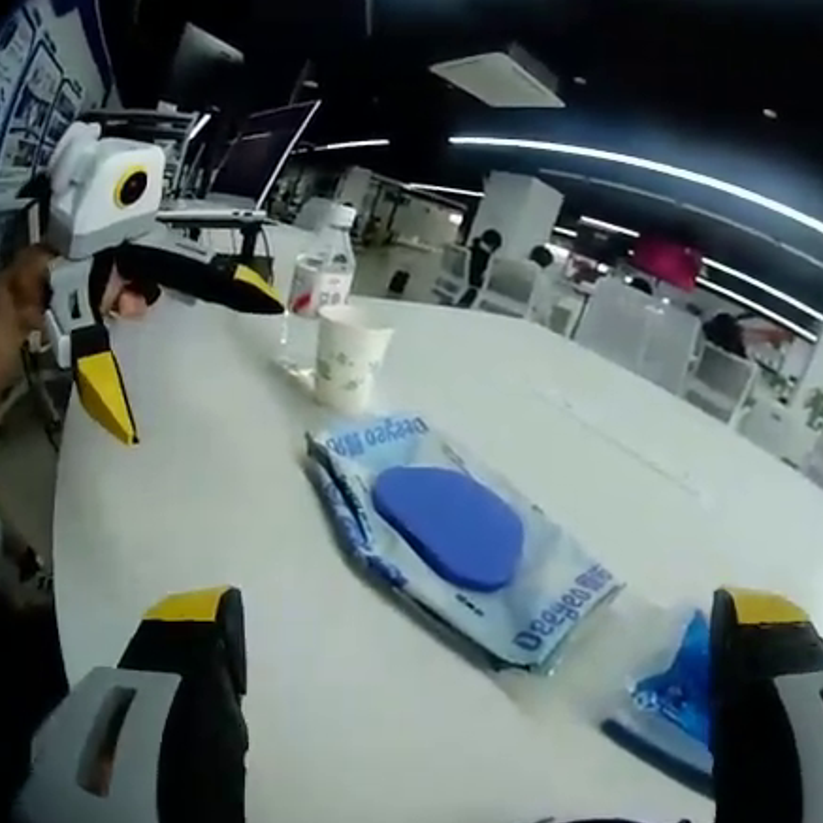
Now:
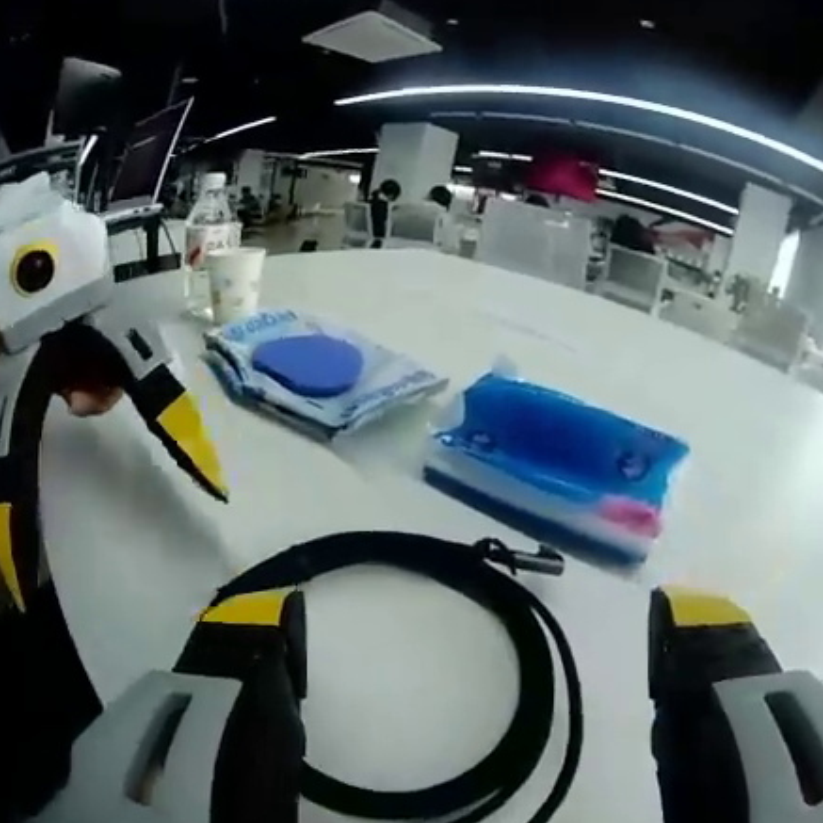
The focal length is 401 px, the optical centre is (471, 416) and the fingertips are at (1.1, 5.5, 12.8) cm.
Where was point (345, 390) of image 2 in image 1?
[507, 585]
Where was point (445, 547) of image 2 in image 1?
out of view
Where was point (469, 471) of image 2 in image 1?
[665, 737]
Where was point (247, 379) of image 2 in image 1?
[373, 540]
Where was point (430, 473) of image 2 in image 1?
[614, 728]
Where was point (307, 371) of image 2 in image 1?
[456, 546]
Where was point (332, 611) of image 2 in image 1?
out of view
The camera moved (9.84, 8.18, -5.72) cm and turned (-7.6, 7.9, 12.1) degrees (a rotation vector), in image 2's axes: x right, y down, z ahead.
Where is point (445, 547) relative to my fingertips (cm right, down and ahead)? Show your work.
In image 1: out of view, so can't triangulate
Estimated depth ≈ 17.0 cm
Right of the camera ≈ -1.2 cm
Down from the camera ≈ 5.7 cm
From the fingertips = (right, down, depth) - fingertips = (-1.2, 5.7, 17.0) - (1.1, 5.5, 12.8) = (-2.3, 0.2, 4.2) cm
Between the fingers? no
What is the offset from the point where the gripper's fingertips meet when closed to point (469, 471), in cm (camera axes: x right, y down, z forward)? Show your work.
In image 1: (665, 737)
Lens distortion: too large to triangulate
Estimated depth ≈ 21.7 cm
Right of the camera = (x - centre x) × depth / focal length = (469 - 471) × 21.7 / 401 = -0.1 cm
Down from the camera = (y - centre y) × depth / focal length = (471 - 416) × 21.7 / 401 = 3.0 cm
From the fingertips = (right, down, depth) - fingertips = (-0.1, 3.0, 21.7) - (1.1, 5.5, 12.8) = (-1.2, -2.5, 8.9) cm
Between the fingers? no
